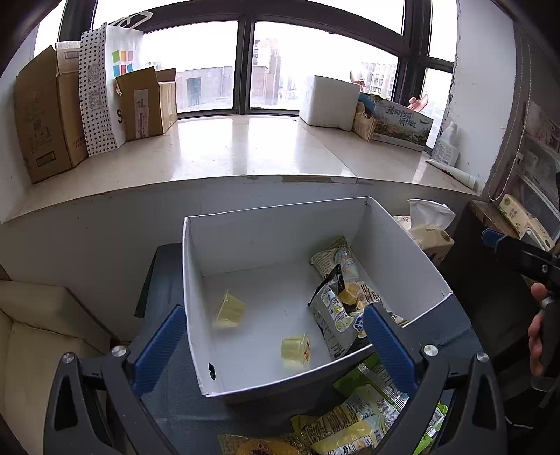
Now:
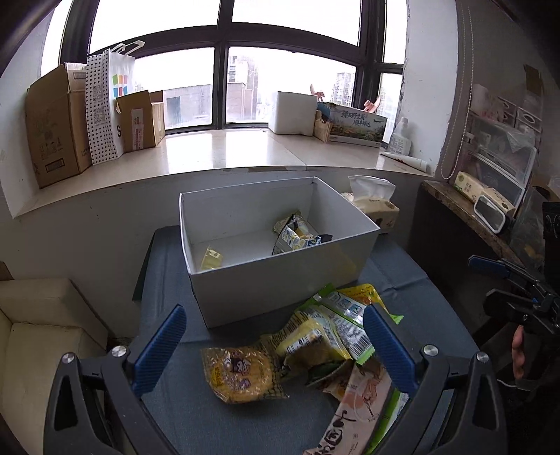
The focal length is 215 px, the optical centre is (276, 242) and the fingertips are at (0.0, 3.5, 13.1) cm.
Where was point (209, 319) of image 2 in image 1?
[228, 394]
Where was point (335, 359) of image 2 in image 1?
out of view
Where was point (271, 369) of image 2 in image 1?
out of view
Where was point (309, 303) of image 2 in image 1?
[353, 377]
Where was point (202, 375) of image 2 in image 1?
out of view
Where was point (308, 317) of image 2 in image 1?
[357, 417]
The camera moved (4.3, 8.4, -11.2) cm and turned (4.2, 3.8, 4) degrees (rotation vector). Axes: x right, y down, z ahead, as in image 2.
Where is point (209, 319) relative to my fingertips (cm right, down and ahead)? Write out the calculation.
In image 1: (228, 394)
Lens distortion: too large to triangulate
Depth: about 27.8 cm
Right of the camera: about -9.3 cm
Down from the camera: about 10.8 cm
Offset = (right, down, depth) - fingertips = (-9.3, 10.8, 27.8) - (0.0, 3.5, 13.1) = (-9.3, 7.3, 14.7) cm
Between the fingers? no
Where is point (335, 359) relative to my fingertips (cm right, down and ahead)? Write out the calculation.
In image 1: out of view, so can't triangulate
Depth: about 21.0 cm
Right of the camera: about 6.7 cm
Down from the camera: about 13.1 cm
Offset = (right, down, depth) - fingertips = (6.7, 13.1, 21.0) - (0.0, 3.5, 13.1) = (6.7, 9.6, 7.9) cm
Between the fingers? no
